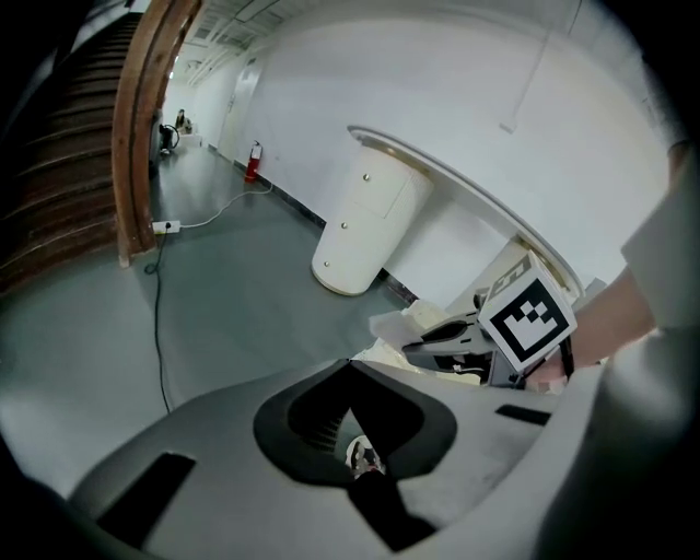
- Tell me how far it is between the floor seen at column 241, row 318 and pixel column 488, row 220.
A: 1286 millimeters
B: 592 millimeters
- A
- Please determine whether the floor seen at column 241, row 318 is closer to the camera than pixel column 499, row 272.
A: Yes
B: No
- B
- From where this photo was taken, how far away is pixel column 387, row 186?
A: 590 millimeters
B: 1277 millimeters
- A
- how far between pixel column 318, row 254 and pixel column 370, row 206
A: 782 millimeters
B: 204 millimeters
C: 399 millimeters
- C
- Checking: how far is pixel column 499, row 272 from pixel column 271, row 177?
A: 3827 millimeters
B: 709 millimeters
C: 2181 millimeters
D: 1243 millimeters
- C
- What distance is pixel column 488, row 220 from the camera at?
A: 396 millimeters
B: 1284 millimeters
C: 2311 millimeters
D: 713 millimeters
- D
